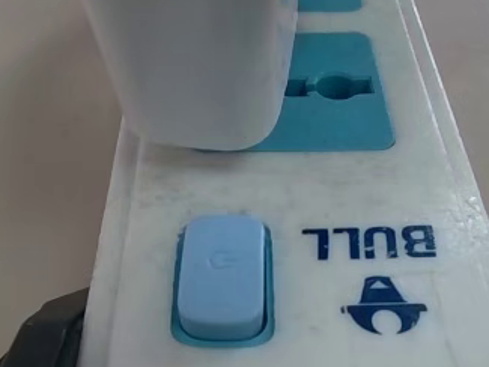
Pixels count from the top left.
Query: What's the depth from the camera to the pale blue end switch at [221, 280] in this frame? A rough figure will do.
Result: 3 in
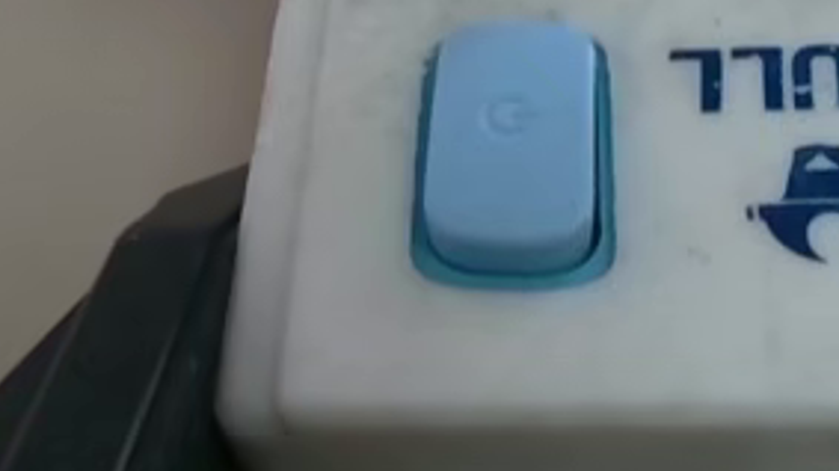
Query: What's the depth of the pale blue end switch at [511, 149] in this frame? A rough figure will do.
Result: 3 in
